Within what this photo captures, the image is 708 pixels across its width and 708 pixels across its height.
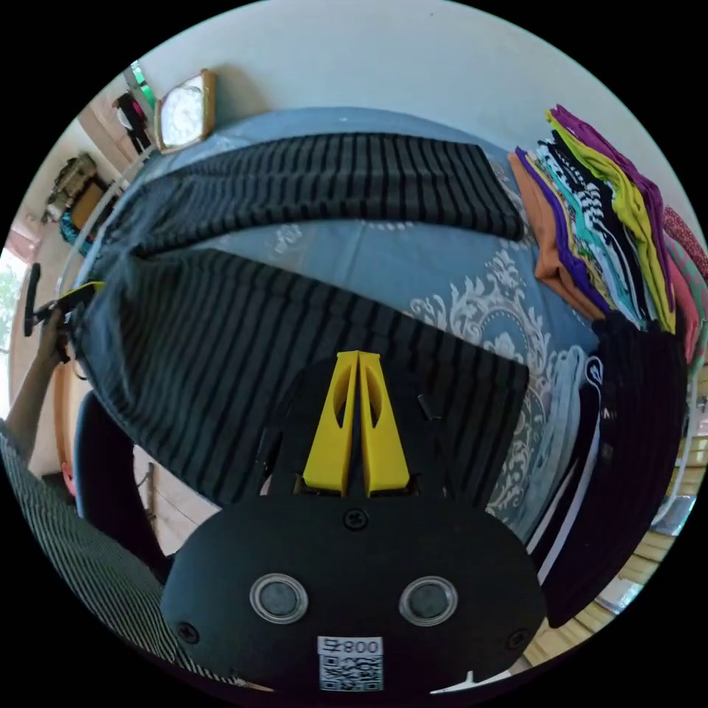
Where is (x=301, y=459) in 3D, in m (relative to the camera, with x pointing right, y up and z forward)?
(-0.019, -0.034, 0.064)

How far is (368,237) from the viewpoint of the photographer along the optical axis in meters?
0.252

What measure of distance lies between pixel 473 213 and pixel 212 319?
1.280ft

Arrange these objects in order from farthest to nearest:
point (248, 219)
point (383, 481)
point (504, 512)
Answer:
1. point (248, 219)
2. point (504, 512)
3. point (383, 481)

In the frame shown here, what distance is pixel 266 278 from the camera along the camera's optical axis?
0.226 m

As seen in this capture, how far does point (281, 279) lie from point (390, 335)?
0.474 feet

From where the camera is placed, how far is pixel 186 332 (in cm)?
22.1

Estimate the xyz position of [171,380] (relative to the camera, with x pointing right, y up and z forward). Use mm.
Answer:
(-247, -27, 208)

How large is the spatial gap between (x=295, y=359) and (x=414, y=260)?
0.191 m

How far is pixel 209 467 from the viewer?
0.623ft

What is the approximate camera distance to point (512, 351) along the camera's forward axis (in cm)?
22.3

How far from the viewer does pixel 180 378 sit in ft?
0.687

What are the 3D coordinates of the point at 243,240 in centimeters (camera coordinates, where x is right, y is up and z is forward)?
(-17.6, 18.3, 25.9)

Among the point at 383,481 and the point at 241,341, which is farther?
the point at 241,341

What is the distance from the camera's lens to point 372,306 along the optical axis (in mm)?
223

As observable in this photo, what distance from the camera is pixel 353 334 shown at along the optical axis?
0.218 meters

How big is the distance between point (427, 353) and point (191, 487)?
0.341 meters

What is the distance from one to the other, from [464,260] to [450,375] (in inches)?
6.40

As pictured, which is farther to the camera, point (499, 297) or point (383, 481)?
point (499, 297)

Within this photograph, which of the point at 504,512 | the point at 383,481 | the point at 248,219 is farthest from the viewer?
the point at 248,219

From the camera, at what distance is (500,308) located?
0.757 feet

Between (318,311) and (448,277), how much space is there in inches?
6.67

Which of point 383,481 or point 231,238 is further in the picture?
point 231,238
